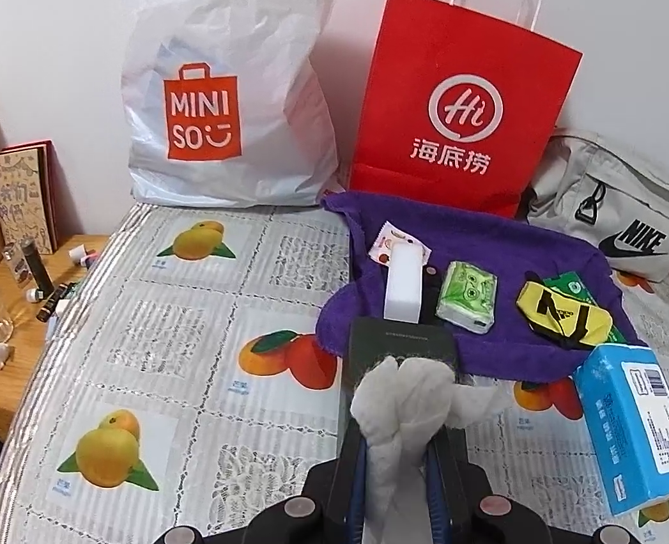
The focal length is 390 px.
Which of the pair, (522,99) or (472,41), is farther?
(522,99)

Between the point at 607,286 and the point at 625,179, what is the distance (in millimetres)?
165

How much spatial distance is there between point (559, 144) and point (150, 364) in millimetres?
549

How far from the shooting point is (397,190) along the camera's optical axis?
19.51 inches

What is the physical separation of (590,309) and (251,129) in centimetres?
40.2

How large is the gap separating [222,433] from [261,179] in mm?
267

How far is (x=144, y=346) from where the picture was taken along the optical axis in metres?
0.313

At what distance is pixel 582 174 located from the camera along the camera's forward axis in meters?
0.452

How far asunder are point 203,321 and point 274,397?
101 millimetres

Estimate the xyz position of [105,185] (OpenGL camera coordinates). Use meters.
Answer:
(-0.423, 0.172, -0.624)

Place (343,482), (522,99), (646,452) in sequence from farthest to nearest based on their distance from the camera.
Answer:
(522,99) → (646,452) → (343,482)

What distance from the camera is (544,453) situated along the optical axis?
0.908 feet

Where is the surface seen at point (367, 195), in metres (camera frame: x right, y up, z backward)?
(0.036, 0.089, -0.454)

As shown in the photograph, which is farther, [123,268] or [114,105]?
[114,105]

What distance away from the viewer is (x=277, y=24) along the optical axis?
0.308 meters

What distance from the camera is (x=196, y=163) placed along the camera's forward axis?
393 millimetres

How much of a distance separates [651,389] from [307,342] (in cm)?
32.7

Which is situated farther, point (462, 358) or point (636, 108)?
point (636, 108)

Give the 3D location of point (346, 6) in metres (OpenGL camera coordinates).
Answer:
(0.001, 0.355, -0.436)

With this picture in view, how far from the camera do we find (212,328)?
0.337 metres

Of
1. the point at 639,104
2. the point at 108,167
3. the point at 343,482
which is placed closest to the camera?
the point at 343,482

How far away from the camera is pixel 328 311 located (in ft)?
1.060

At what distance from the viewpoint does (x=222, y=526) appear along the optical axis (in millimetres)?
215
